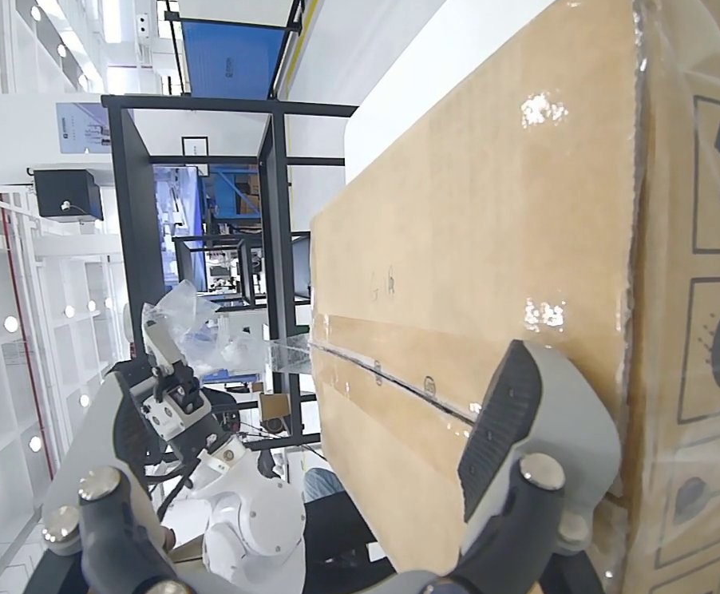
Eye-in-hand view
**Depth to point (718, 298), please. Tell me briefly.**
Looks like 90 millimetres.

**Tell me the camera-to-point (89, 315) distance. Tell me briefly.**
4929 millimetres from the camera.

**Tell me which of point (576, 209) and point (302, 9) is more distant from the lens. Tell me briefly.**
point (302, 9)

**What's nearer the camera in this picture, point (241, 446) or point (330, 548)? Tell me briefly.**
Point (241, 446), by the look of it.

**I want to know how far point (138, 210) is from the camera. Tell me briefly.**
The depth is 833 millimetres.

